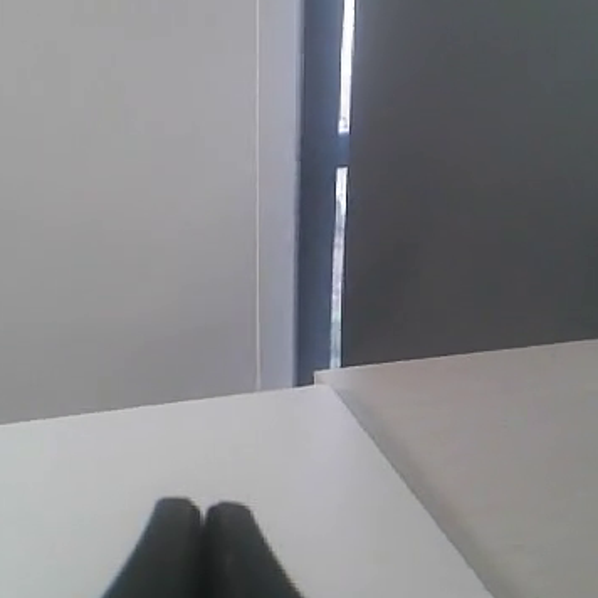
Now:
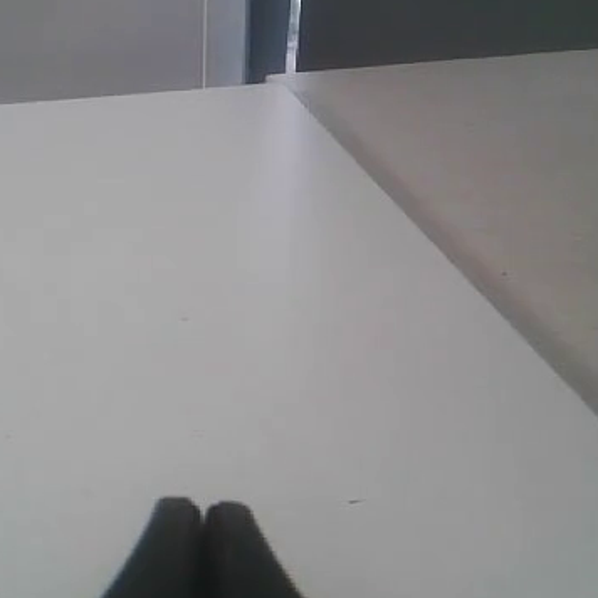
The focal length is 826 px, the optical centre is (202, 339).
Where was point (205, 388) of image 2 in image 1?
out of view
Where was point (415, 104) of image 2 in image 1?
[445, 405]
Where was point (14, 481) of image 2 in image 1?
out of view
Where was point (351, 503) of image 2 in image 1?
out of view
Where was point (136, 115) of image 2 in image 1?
[202, 419]
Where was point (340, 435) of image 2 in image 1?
out of view
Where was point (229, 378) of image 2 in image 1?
out of view
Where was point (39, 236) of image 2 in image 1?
hidden
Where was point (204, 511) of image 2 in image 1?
on the gripper
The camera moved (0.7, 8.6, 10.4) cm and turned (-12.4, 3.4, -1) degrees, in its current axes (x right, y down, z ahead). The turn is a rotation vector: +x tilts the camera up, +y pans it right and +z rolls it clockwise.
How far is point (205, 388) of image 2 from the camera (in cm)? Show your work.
In image 1: out of view, so can't triangulate
Estimated depth ≈ 37.8 cm
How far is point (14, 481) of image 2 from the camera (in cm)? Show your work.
In image 1: out of view, so can't triangulate
Estimated depth ≈ 33.7 cm
